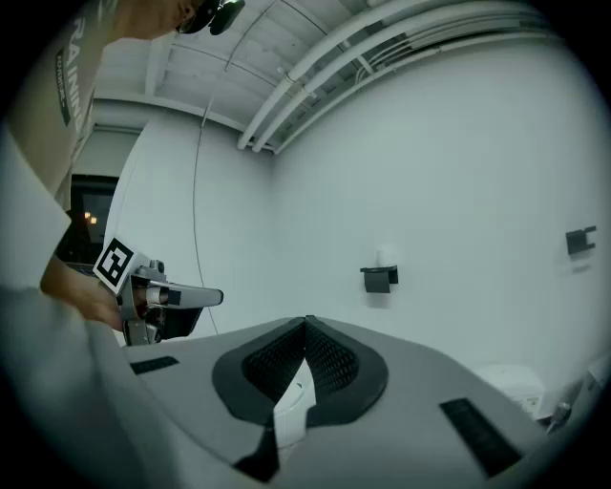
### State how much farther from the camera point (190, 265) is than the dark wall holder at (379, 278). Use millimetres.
Approx. 304 millimeters.

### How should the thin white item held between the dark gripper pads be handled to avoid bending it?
With a gentle, steady grip

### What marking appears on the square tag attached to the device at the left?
The tag bears a black-and-white pattern resembling a fiducial marker.

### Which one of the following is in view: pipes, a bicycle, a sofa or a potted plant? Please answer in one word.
Pipes

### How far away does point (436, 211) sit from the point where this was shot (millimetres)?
Approx. 549 millimeters.

